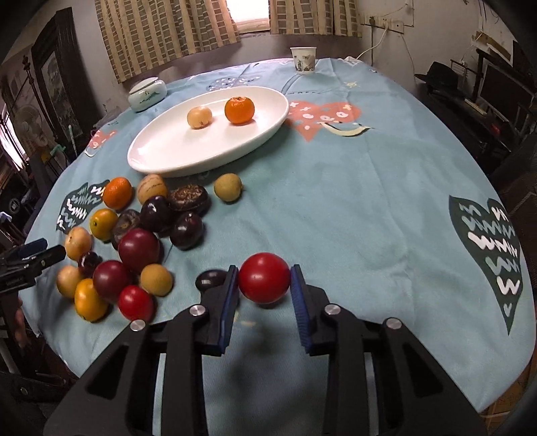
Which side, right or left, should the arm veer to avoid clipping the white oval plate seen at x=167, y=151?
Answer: right
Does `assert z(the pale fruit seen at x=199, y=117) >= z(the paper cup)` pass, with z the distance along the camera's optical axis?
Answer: no
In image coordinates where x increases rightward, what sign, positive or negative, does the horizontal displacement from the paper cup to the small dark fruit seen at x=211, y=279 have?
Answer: negative
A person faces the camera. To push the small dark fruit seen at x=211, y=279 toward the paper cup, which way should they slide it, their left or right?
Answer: left
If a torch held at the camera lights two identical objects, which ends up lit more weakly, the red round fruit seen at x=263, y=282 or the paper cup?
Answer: the paper cup
